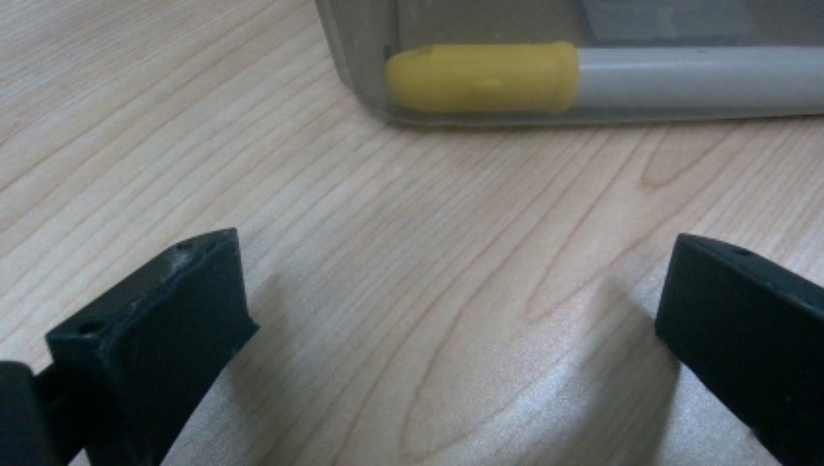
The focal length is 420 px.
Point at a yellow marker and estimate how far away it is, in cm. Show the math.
Pixel: (444, 78)
Edge pixels: (387, 77), (578, 77)
Size in the image = 578 - 387 = 191 px
Actual size ≈ 4.7 cm
Depth = focal length · actual size / size in the image = 420 · 4.7 / 191 = 10.3 cm
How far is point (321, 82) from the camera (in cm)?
12.7
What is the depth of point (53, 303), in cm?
9.8
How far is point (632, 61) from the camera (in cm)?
10.4
